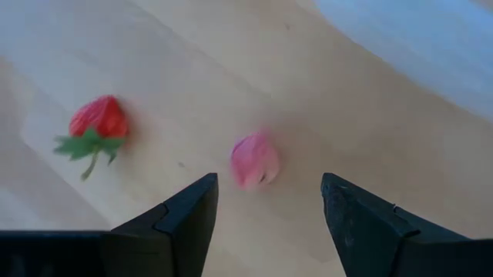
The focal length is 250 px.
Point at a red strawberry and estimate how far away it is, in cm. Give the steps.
Position in the image: (98, 127)
Endpoints: (71, 159), (121, 110)
Size in pixels = sqrt((121 - 71)^2 + (159 - 110)^2) = 70 px
Real size: about 4.2 cm
Distance from the camera = focal length * real size / size in pixels = 250 * 4.2 / 70 = 15.0 cm
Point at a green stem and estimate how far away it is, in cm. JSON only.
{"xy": [85, 176], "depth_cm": 18.7}
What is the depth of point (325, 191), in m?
0.101
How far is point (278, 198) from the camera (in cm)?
14.2
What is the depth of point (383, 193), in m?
0.125
